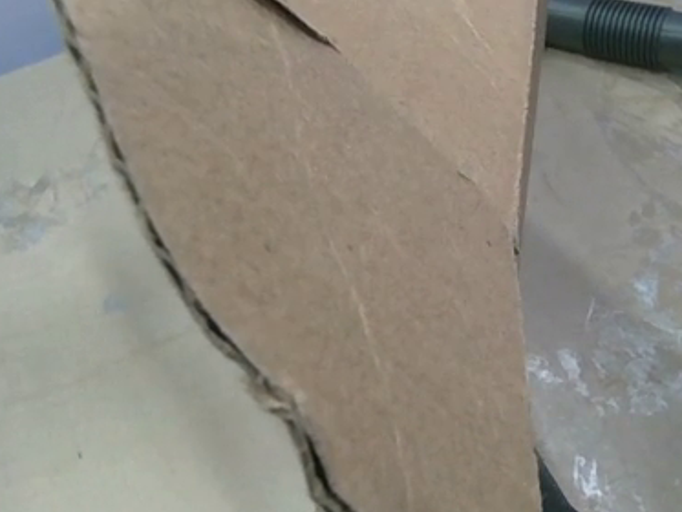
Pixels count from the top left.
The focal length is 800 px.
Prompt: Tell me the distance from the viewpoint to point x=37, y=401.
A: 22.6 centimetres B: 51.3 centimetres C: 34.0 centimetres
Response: B: 51.3 centimetres

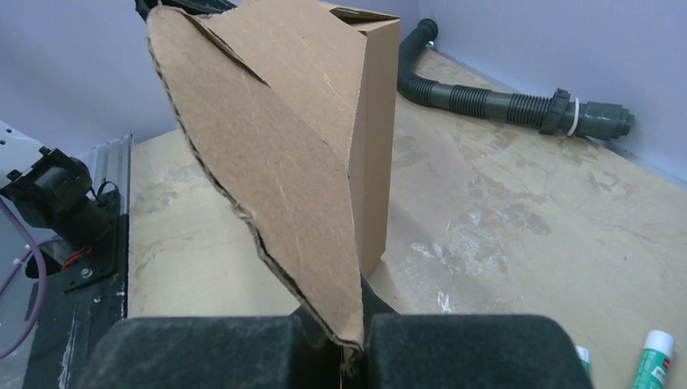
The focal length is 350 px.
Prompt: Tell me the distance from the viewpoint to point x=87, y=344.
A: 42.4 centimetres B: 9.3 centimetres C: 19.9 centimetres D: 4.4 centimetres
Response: A: 42.4 centimetres

